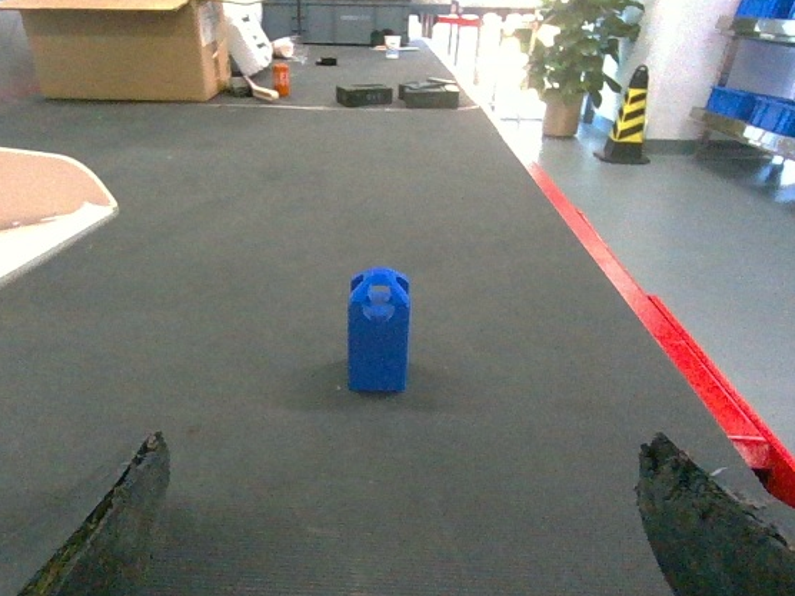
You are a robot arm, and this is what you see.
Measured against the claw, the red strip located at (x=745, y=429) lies right.
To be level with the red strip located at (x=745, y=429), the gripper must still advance 257mm.
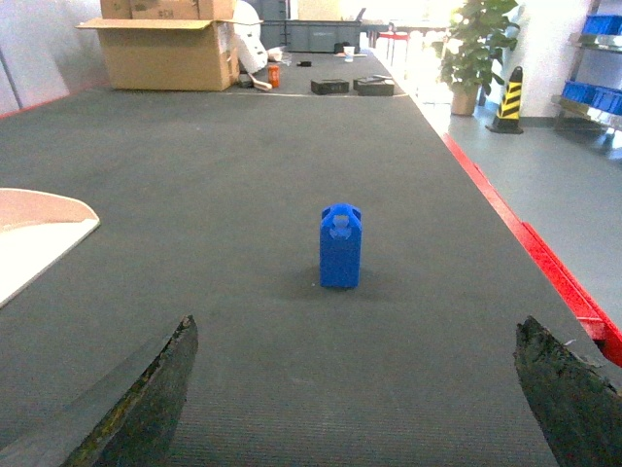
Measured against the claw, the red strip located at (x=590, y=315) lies right.
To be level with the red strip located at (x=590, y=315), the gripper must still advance 255mm.
